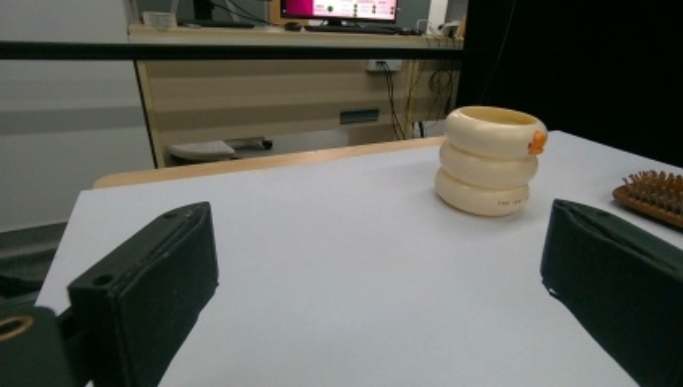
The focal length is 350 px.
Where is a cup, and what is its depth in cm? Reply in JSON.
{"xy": [488, 160], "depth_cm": 34.4}
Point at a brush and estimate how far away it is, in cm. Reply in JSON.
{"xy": [656, 194], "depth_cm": 38.0}
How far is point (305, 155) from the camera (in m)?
0.555
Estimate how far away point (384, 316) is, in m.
0.240
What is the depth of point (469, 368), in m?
0.206
